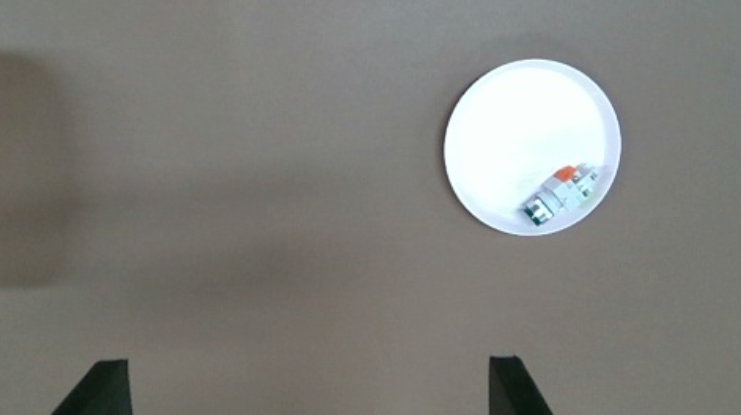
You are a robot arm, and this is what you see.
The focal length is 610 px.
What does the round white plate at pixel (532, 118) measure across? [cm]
Roughly 18.5 centimetres.
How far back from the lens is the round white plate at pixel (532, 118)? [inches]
Roughly 25.2 inches.
